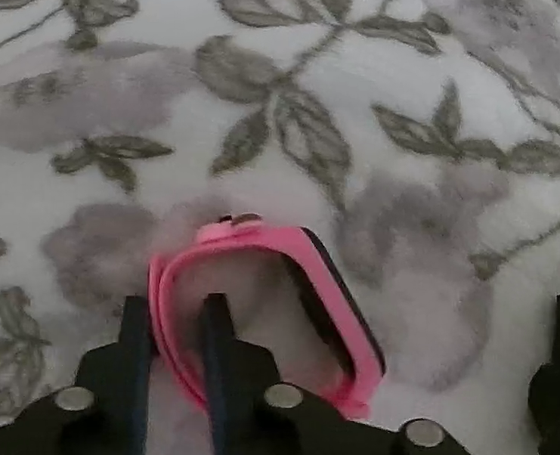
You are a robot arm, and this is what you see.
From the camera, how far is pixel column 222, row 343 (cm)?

Around 10.2 cm.

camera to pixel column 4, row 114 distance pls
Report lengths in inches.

Roughly 5.0 in.

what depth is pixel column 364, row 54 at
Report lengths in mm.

I'd say 139 mm.

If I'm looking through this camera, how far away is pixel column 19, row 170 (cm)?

About 12.8 cm.

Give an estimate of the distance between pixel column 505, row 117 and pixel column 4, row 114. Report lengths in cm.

approx 16.9 cm

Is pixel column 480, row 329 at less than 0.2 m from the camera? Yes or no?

yes

